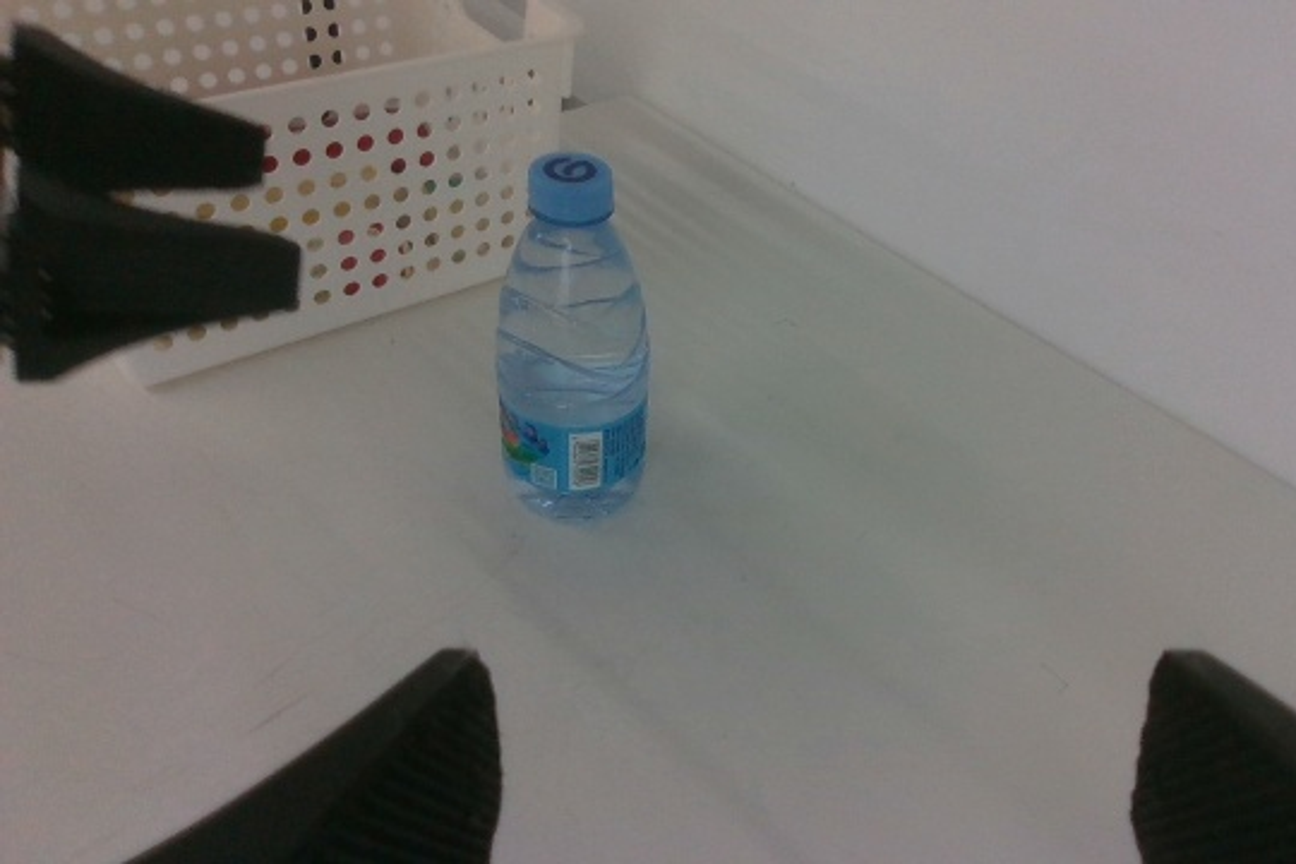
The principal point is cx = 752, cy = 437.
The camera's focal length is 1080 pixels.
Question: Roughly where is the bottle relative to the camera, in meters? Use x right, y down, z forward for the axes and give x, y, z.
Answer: -0.069, -0.040, 0.429

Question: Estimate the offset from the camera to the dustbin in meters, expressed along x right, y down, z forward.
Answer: -0.202, -0.135, 0.504

